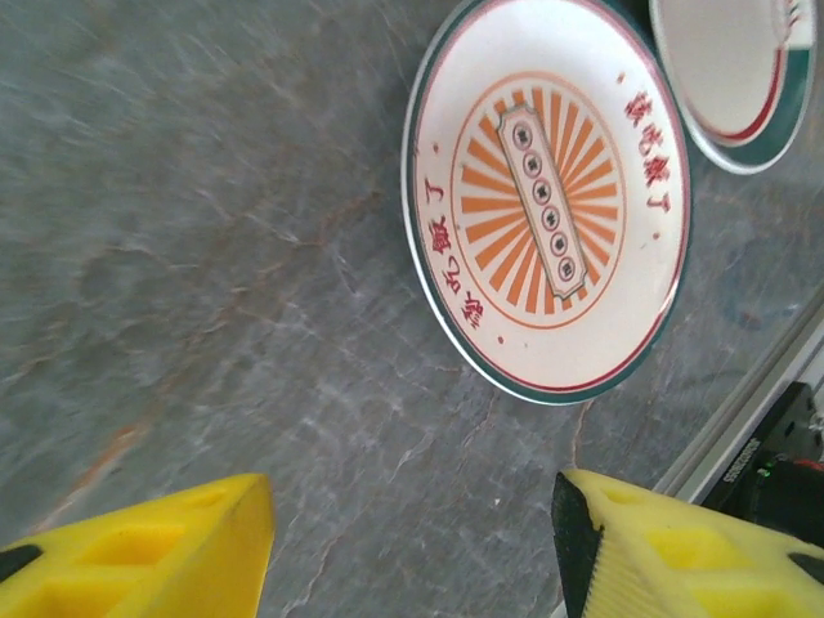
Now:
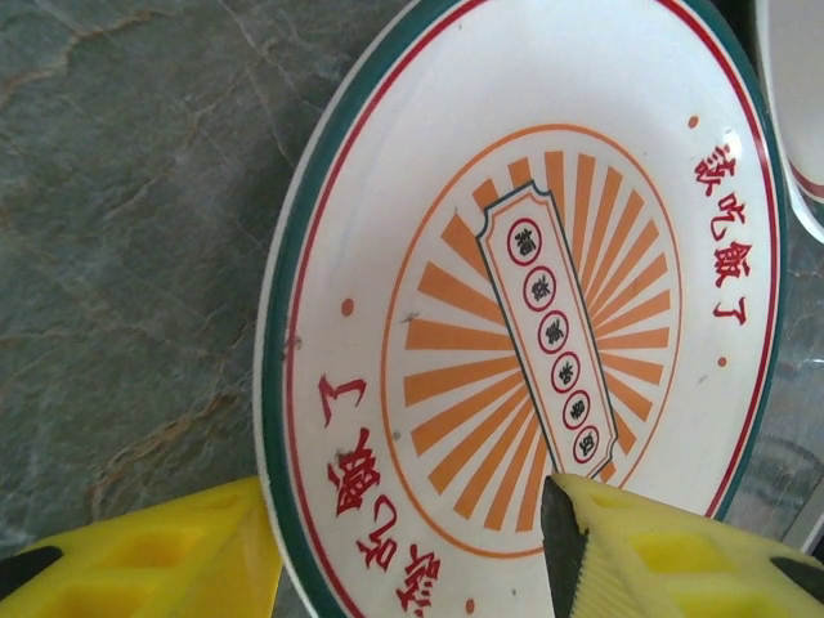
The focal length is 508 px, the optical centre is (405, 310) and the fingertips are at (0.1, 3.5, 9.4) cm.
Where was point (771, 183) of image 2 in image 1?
[676, 119]
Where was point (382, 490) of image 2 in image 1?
[452, 253]
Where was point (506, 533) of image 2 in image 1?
[519, 309]
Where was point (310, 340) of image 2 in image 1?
[421, 156]
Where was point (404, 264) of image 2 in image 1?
[460, 135]
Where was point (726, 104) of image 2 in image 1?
[640, 68]
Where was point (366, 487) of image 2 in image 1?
[444, 246]
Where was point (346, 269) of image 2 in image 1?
[436, 127]
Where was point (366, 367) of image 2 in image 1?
[443, 183]
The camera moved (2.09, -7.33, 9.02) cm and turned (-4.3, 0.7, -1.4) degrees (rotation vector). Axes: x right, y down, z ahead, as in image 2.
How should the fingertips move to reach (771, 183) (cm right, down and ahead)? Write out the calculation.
Match in image 1: (676, 119)
Lens distortion: small
Corrected for the turn = (676, 119) rotated by (4.3, -0.7, 1.4) degrees = (682, 82)
Parallax in y = 82 − 183 = -101 px
Pixels from centre = 82 − 310 = -228 px
Depth = (focal length × move down − pixels from centre × move ahead) ÷ parallax = (508 × (-7.33) − (-228) × 9.02) ÷ (-101) = (-3723.64 − (-2056.56)) ÷ (-101) = -1667.08 ÷ (-101) = 16.5 cm
Right of the camera ≈ 12.1 cm
Down from the camera ≈ -4.1 cm
From the fingertips = (right, down, depth) − fingertips = (12.1, -4.1, 16.5) − (0.1, 3.5, 9.4) = (12.0, -7.6, 7.1) cm
Between the fingers? no
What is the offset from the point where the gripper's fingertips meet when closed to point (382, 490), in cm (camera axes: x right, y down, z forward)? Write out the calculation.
Match in image 1: (452, 253)
Lens distortion: small
Corrected for the turn = (452, 253) rotated by (4.3, -0.7, 1.4) degrees = (448, 215)
Parallax in y = 215 − 490 = -275 px
Pixels from centre = 215 − 310 = -95 px
Depth = (focal length × move down − pixels from centre × move ahead) ÷ parallax = (508 × (-7.33) − (-95) × 9.02) ÷ (-275) = (-3723.64 − (-856.9)) ÷ (-275) = -2866.74 ÷ (-275) = 10.4 cm
Right of the camera = (x − centre x) × depth ÷ focal length = (382 − 405) × 10.4 ÷ 508 = -0.5 cm
Down from the camera = (y − centre y) × depth ÷ focal length = (490 − 310) × 10.4 ÷ 508 = 3.7 cm
From the fingertips = (right, down, depth) − fingertips = (-0.5, 3.7, 10.4) − (0.1, 3.5, 9.4) = (-0.6, 0.2, 1.0) cm
Between the fingers? maybe
